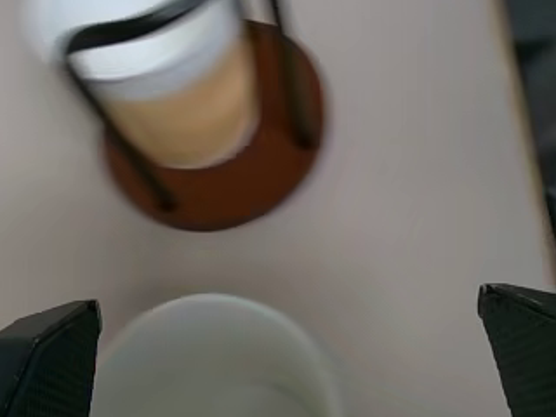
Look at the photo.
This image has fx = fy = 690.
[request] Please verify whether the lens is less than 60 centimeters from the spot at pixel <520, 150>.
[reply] Yes.
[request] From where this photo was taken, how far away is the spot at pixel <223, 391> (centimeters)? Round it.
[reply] 26 centimeters.
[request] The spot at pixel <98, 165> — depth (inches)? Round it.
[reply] It's roughly 12 inches from the lens.
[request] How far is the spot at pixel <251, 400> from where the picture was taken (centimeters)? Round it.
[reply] 25 centimeters from the camera.
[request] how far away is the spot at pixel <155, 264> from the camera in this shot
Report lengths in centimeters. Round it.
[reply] Roughly 28 centimeters.
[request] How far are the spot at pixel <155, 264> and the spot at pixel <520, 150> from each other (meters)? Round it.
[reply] Best guess: 0.15 meters.
